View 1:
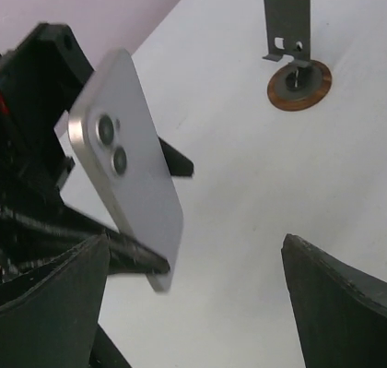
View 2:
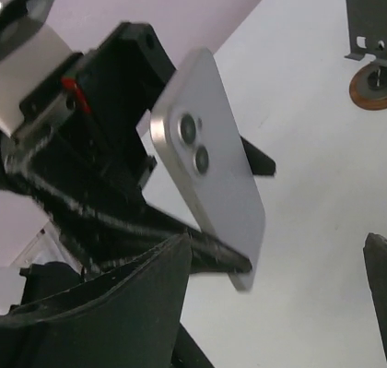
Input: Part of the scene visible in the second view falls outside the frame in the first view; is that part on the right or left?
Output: left
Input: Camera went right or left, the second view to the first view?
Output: right
